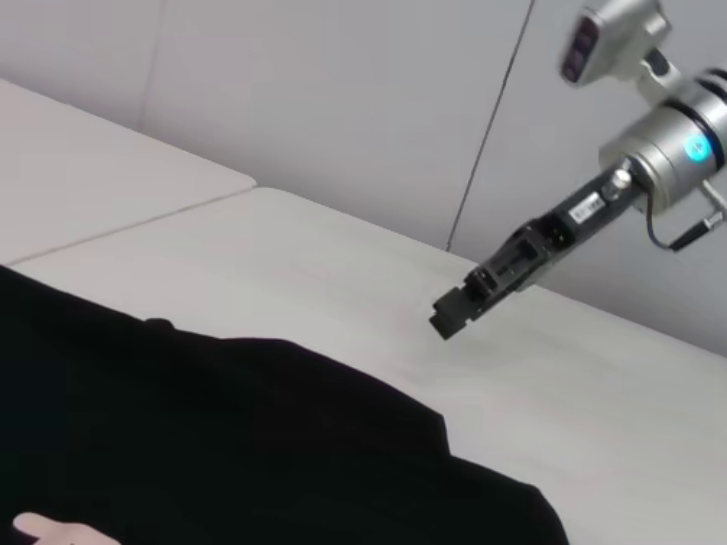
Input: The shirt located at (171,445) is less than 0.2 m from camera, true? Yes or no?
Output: No
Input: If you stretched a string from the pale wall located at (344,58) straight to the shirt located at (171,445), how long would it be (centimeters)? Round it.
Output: Around 52 cm, point to point.
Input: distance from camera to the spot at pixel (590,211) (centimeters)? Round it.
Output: 51 cm.
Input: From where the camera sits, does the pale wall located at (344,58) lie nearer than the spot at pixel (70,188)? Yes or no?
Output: No
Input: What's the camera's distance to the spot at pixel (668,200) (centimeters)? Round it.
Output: 52 cm, roughly.
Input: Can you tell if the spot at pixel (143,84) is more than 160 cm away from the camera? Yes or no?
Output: No
